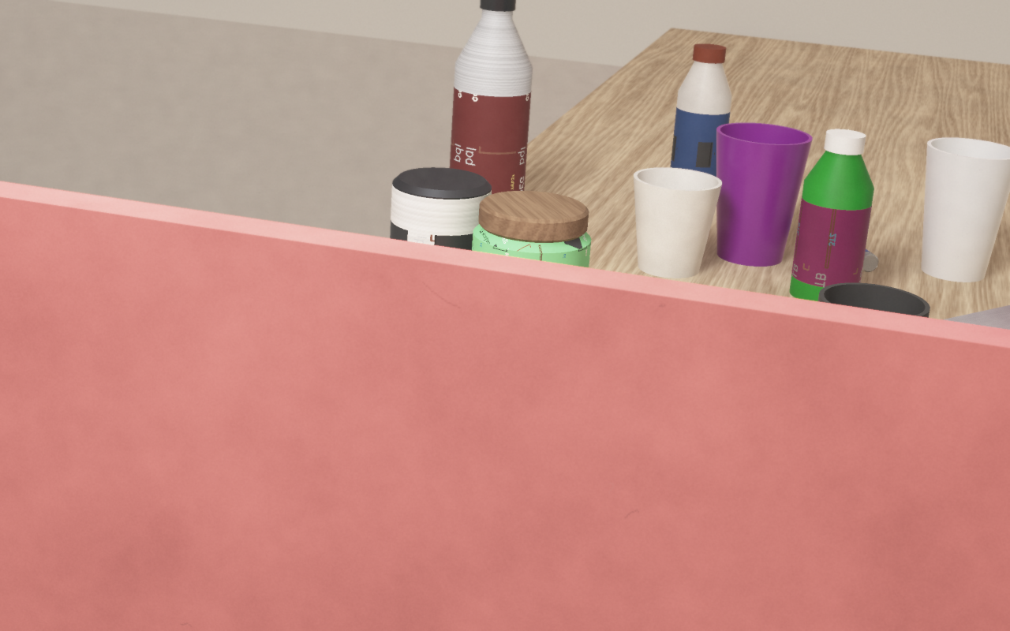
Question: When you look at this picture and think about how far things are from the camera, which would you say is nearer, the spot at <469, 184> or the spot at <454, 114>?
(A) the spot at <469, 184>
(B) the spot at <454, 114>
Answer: (A)

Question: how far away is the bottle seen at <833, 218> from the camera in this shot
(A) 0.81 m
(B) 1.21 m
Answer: (B)

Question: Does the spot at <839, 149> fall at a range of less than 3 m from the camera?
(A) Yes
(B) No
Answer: (A)

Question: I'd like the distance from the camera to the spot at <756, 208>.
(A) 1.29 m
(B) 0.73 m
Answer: (A)

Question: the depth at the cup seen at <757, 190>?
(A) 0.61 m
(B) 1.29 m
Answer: (B)

